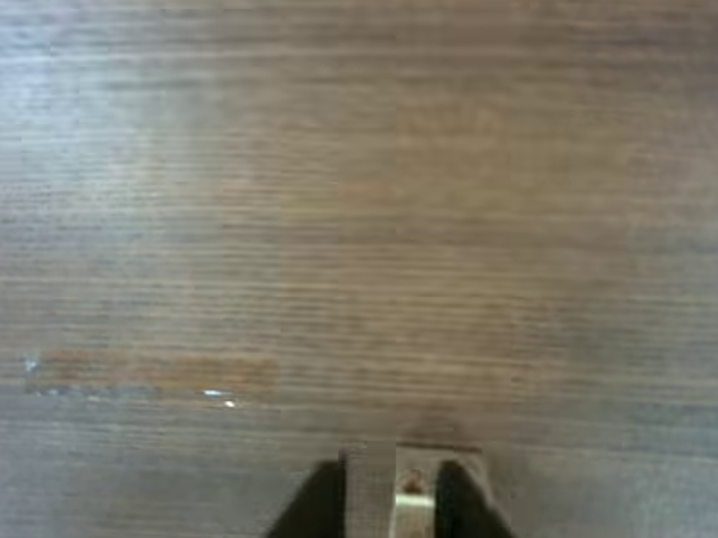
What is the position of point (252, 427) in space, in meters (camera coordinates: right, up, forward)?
(-0.037, -0.056, 0.209)

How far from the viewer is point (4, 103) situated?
0.625ft

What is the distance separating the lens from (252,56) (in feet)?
0.589

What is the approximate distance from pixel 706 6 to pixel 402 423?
16.1 centimetres

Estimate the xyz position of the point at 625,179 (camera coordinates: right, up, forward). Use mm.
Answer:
(83, 28, 177)

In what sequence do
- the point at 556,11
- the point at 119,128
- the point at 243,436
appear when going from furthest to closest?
the point at 243,436, the point at 119,128, the point at 556,11

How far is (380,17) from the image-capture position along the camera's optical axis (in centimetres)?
17.3

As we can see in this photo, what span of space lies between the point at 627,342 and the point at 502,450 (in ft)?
0.185

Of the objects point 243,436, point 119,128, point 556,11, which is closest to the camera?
point 556,11

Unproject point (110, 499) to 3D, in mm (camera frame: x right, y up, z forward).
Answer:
(-92, -86, 221)

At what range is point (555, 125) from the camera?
0.574 feet

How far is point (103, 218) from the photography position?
196 millimetres

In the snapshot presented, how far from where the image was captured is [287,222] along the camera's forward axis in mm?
190

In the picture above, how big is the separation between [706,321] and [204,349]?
0.552ft

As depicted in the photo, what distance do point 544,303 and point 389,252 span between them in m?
0.053

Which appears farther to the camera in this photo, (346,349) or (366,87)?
(346,349)

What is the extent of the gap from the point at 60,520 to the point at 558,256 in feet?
0.682

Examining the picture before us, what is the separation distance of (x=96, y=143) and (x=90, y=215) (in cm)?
2.4

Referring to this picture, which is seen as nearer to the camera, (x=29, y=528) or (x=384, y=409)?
(x=384, y=409)

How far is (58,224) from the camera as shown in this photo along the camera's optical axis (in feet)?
0.650

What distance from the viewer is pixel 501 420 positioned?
19.9cm

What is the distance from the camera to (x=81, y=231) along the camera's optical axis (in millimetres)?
198

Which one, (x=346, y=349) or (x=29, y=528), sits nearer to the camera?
(x=346, y=349)
